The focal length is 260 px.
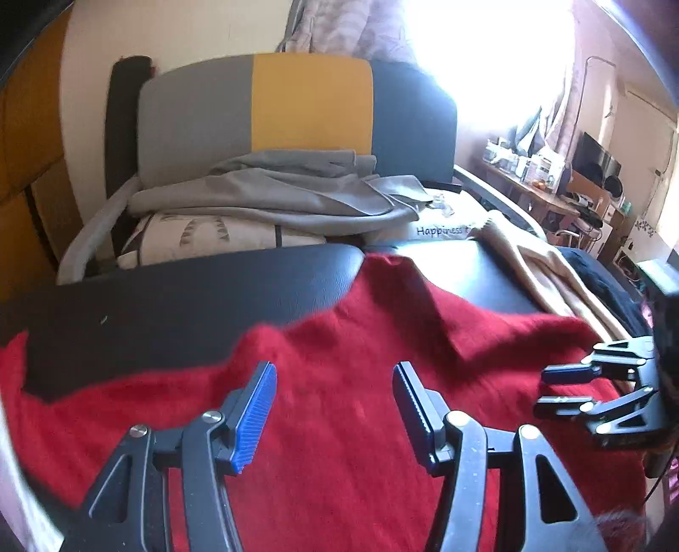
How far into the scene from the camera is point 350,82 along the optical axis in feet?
2.071

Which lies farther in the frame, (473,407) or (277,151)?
(277,151)

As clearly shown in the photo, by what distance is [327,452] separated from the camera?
0.155 m

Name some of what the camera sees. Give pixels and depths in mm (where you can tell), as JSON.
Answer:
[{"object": "patterned pillow", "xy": [204, 242], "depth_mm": 506}, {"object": "bright window", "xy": [488, 55]}, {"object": "cluttered desk", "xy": [548, 195], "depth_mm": 927}]

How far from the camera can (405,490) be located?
0.435 ft

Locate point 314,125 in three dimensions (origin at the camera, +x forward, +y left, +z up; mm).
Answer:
(686, 60, 520)

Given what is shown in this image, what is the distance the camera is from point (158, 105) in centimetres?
52.3

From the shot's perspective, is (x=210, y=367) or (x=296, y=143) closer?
(x=210, y=367)

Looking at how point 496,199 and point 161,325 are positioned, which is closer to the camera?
point 161,325

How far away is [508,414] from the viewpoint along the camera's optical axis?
0.169m

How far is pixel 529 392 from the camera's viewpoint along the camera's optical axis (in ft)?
0.576

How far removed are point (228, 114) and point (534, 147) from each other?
1638mm

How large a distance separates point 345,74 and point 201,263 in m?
0.755

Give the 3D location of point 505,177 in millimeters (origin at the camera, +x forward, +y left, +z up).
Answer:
(1005, -862, 580)

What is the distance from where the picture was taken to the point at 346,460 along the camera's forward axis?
0.151 metres

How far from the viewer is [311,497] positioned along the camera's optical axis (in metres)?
0.128

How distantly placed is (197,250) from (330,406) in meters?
0.464

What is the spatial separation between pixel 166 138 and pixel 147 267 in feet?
1.951
